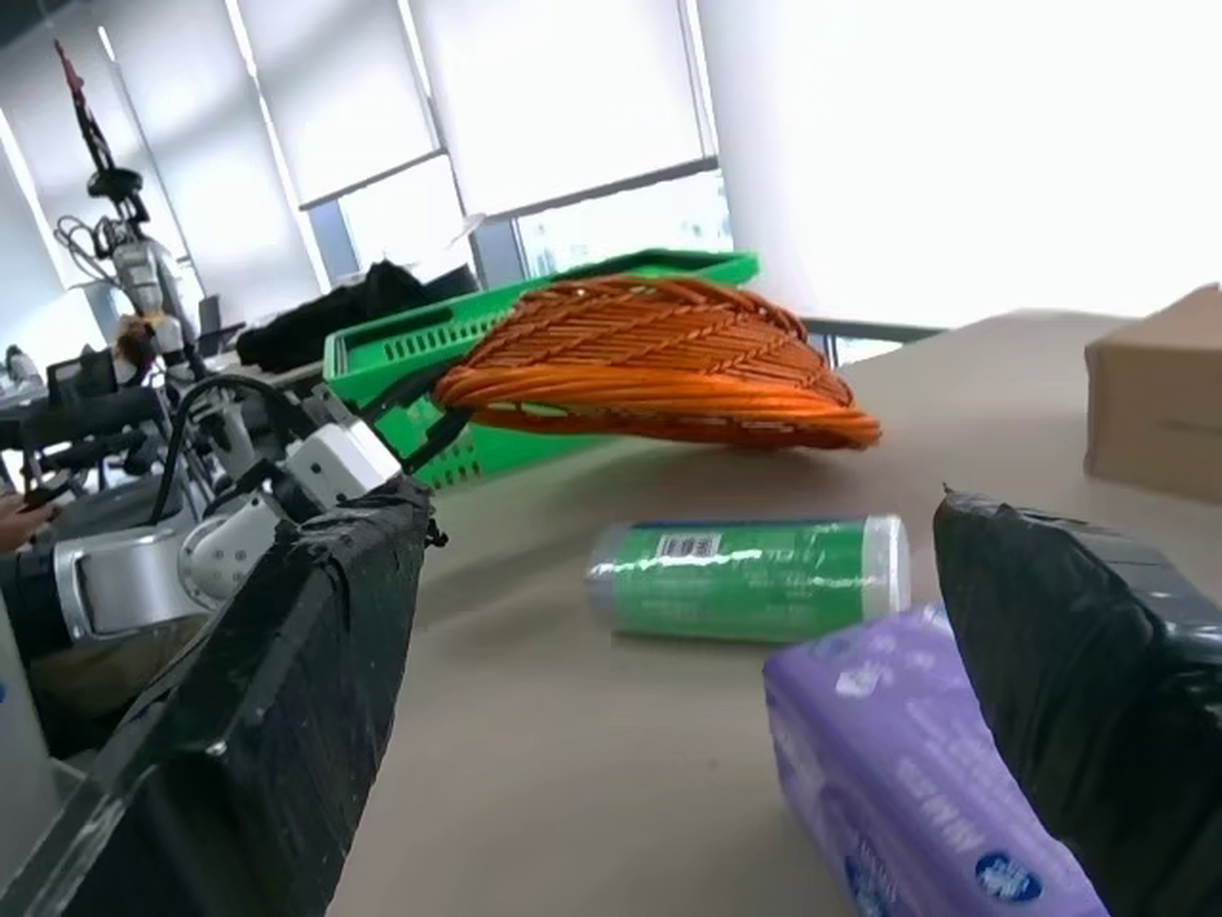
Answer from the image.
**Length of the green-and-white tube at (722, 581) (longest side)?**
~13.9 centimetres

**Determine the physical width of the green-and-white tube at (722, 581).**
~5.0 centimetres

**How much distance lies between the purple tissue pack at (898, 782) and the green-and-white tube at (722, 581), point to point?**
~15.3 centimetres

